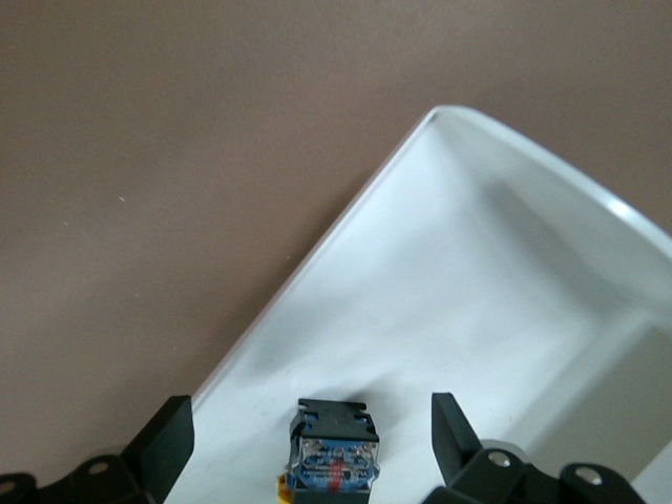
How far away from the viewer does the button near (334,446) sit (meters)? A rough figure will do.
Approx. 0.16 m

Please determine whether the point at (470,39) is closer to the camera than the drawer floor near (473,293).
No

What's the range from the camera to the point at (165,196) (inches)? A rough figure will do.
Approx. 9 in

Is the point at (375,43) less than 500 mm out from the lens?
Yes

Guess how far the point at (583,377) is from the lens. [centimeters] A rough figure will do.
Approx. 20 cm

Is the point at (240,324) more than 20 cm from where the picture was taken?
Yes

